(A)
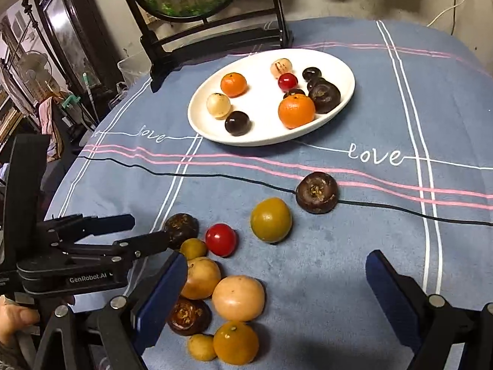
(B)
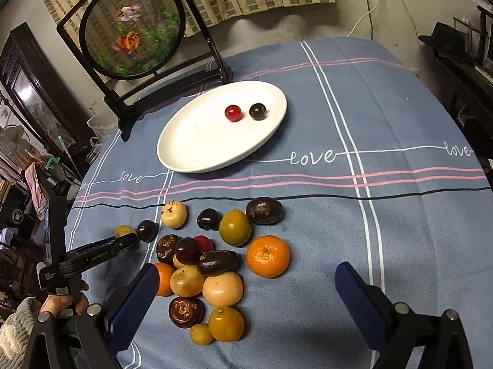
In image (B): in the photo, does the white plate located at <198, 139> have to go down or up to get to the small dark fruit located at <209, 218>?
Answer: Down
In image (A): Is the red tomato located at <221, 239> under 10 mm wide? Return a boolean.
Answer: False
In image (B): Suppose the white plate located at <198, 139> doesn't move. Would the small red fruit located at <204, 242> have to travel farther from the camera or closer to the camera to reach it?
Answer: Farther
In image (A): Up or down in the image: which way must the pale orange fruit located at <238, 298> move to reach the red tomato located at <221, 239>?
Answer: Up
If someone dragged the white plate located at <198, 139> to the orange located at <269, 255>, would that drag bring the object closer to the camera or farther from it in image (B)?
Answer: Closer
